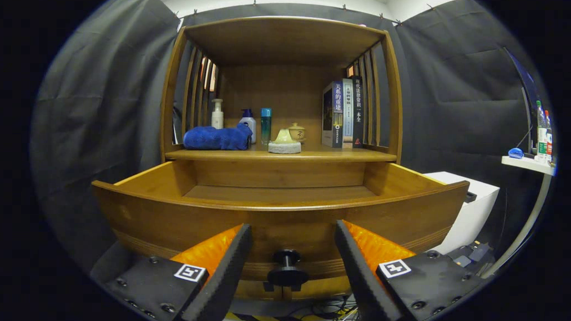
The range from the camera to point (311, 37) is 420 millimetres.
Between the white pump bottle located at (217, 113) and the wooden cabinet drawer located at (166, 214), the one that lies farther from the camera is the white pump bottle.
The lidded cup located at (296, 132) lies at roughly 665 millimetres from the camera.
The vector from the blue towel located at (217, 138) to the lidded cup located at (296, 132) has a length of 316 millimetres.
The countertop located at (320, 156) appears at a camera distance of 387 millimetres.
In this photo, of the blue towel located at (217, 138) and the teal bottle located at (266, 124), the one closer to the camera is the blue towel.
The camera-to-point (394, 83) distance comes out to 344 millimetres.
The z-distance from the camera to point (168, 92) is 337 millimetres.
